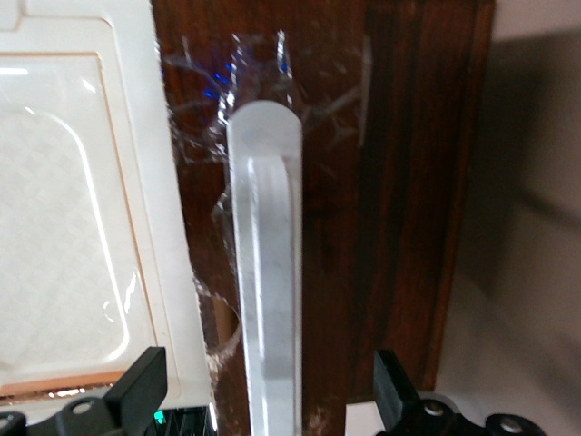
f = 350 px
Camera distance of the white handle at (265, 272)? around 5.2 inches
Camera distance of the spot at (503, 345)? around 9.4 inches
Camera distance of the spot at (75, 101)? around 8.9 inches
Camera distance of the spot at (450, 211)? around 10.8 inches
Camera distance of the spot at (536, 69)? around 7.7 inches
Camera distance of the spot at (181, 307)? around 11.4 inches
